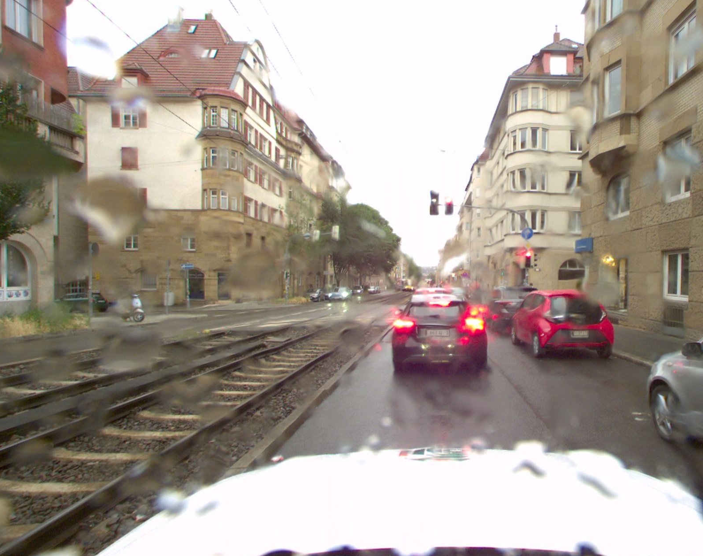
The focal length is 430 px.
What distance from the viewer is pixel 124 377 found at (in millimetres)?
8278

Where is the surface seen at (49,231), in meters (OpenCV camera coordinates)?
(-12.43, -1.91, 20.84)

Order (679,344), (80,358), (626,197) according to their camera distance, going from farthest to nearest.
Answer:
(626,197)
(80,358)
(679,344)

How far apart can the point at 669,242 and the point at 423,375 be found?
8793mm

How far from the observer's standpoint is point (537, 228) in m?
31.8

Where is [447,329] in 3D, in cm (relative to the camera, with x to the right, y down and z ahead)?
(175, 91, 747)

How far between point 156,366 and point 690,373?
8.95 meters

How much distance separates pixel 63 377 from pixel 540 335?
906cm

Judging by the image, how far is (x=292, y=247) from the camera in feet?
136

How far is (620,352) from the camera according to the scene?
823 centimetres

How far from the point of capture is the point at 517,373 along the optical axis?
281 inches

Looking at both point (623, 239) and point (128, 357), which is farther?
point (623, 239)

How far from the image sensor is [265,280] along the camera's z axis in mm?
44958

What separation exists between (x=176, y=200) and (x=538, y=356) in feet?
114

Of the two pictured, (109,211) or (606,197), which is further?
(109,211)

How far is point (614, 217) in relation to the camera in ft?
48.4

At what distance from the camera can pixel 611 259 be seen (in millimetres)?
15495

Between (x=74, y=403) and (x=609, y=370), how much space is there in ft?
26.6

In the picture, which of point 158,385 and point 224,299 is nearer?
point 158,385

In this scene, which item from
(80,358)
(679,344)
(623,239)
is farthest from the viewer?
(623,239)

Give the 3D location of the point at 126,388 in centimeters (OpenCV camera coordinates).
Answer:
(-323, 161, 702)

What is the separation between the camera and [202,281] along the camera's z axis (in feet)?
142

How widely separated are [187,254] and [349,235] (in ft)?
74.6
